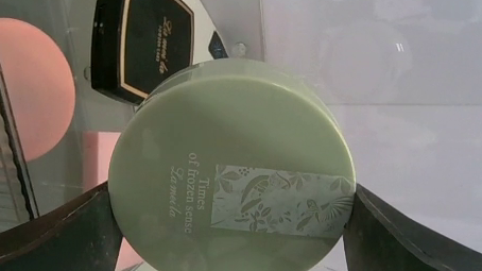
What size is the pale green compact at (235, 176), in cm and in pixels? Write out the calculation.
Physical span ≈ 7.6 cm
Edges: (149, 263), (316, 96)
Span in pixels = √((316 − 149)² + (263 − 96)²) = 236 px
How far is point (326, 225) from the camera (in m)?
0.129
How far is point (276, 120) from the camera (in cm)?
11.6
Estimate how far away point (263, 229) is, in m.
0.130
